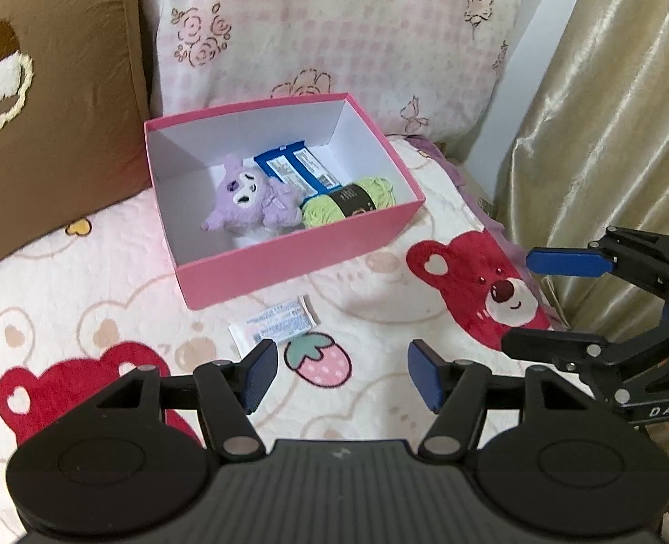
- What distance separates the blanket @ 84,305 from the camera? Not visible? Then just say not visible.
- The z-distance from the camera to the blanket @ 84,305 is 12.6 inches.
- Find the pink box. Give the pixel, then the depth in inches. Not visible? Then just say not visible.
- 290,264, 14.5 inches
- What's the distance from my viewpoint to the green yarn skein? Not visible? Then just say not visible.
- The green yarn skein appears at a camera distance of 15.7 inches.
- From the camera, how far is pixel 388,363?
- Measured from the camera, pixel 388,363 is 15.5 inches away.
